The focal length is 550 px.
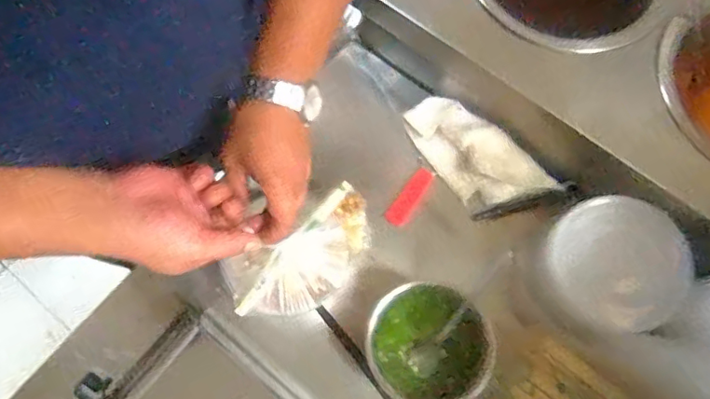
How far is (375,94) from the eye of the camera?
0.752 m

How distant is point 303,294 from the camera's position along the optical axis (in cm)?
58.9

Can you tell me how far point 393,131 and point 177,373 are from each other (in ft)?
1.329

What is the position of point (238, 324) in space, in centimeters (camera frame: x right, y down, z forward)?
(-14.4, 15.5, 67.5)

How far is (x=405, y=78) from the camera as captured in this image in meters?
0.751

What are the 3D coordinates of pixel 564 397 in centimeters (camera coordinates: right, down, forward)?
(22.3, 21.1, 58.2)

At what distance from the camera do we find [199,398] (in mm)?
636

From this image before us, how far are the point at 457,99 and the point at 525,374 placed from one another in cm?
34.5

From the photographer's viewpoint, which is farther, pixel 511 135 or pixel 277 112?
pixel 511 135

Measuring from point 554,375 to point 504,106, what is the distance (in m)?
0.312

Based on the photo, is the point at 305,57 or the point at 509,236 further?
the point at 509,236

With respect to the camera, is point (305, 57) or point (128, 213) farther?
point (305, 57)

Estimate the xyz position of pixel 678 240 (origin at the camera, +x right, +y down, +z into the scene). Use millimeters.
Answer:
(338, 43, 570)

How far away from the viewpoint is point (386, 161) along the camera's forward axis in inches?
28.54

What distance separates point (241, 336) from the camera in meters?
0.664

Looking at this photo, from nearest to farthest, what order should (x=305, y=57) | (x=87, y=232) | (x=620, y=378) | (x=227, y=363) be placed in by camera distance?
1. (x=87, y=232)
2. (x=305, y=57)
3. (x=620, y=378)
4. (x=227, y=363)

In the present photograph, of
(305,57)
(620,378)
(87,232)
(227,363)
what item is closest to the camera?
(87,232)

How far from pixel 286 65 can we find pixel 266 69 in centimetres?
1.7

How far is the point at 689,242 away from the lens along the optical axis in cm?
56.4

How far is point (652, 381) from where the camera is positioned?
57.1cm

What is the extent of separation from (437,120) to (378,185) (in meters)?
0.113

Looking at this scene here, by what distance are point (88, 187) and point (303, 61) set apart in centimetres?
19.6

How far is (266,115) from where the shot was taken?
463 mm
